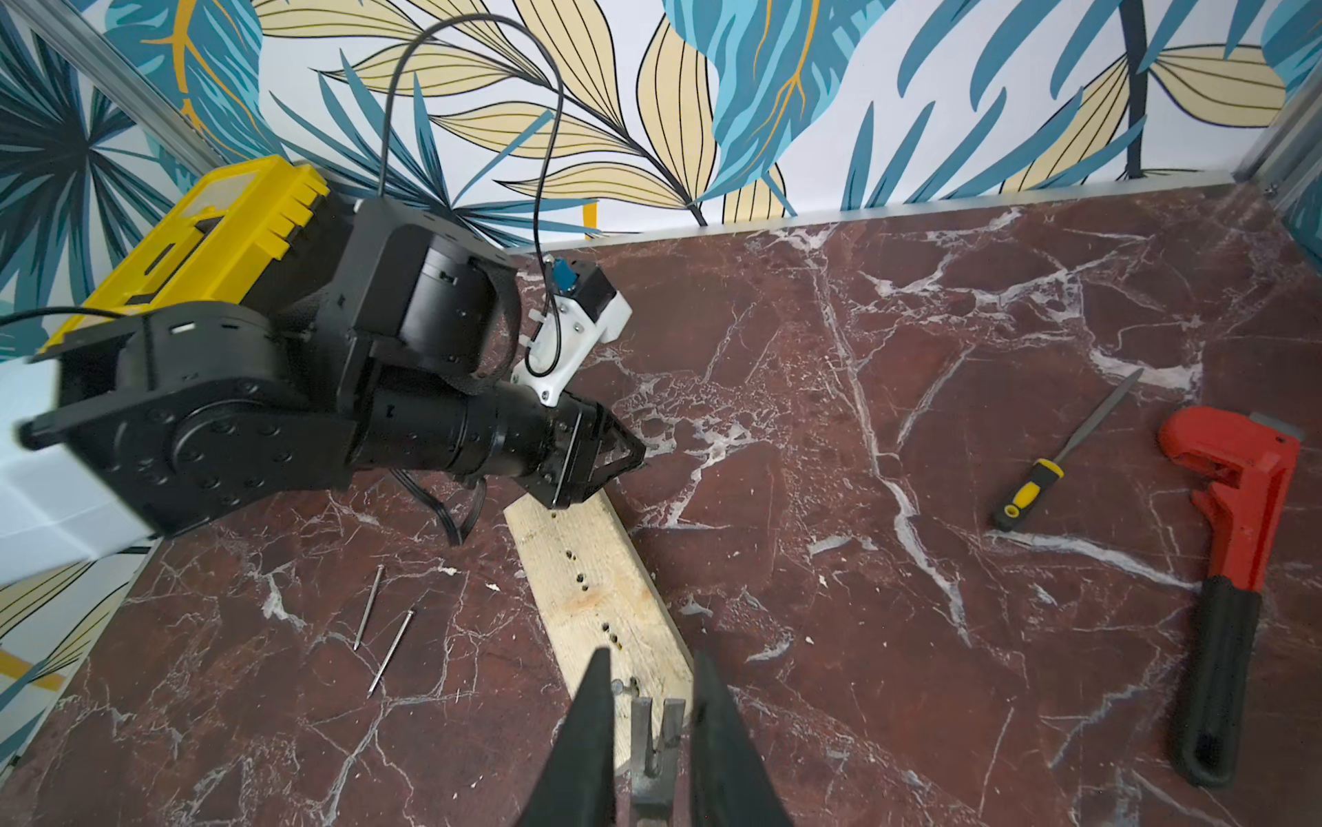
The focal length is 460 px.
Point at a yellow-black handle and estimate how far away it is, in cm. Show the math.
Pixel: (1044, 475)
Edge pixels: (996, 526), (1054, 463)
Span in pixels = sqrt((1054 - 996)^2 + (526 - 463)^2) = 86 px
Real span: about 6.3 cm
Depth = focal length * real span / span in pixels = 460 * 6.3 / 86 = 33.7 cm
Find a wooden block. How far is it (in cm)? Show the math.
Pixel: (594, 593)
Edge pixels: (551, 644), (656, 590)
Span in pixels = sqrt((656 - 551)^2 + (644 - 590)^2) = 118 px
Real span: about 8.4 cm
Depth = focal length * real span / span in pixels = 460 * 8.4 / 118 = 32.7 cm
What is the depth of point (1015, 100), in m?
0.436
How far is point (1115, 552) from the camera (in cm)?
30.9
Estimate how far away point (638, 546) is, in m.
0.396
